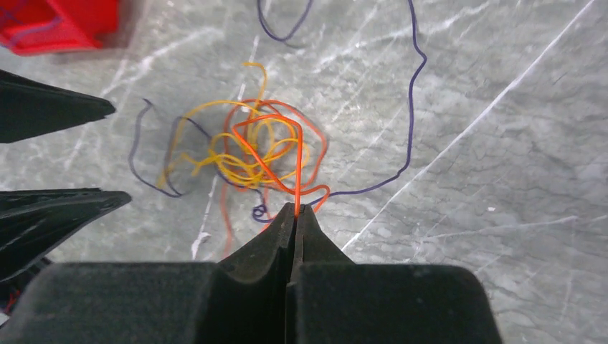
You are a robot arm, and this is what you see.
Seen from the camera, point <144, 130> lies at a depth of 30.8 cm.
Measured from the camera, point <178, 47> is 28.7 cm away.
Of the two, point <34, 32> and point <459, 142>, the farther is point <34, 32>.
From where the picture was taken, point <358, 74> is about 23.2 cm away.
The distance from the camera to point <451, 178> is 21.5 cm.
